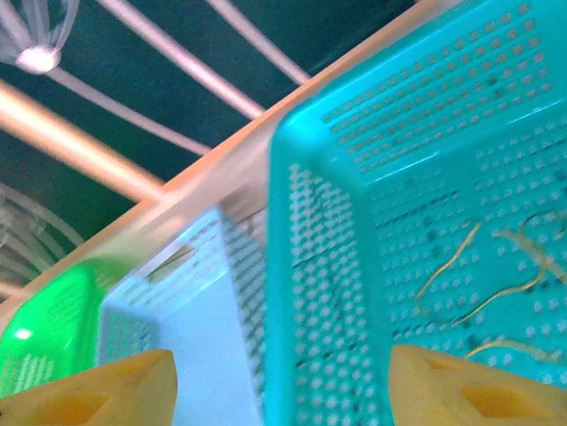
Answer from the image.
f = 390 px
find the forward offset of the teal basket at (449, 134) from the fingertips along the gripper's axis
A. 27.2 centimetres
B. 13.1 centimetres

A.

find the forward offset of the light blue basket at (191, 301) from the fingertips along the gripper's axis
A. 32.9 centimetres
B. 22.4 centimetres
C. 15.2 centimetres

A.

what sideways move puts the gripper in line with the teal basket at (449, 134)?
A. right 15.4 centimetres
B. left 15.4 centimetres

A.

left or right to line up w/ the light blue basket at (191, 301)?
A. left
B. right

A.

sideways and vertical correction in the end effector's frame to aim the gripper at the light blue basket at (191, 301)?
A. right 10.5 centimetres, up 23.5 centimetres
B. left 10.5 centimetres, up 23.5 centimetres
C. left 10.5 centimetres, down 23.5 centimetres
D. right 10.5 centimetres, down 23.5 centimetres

C.

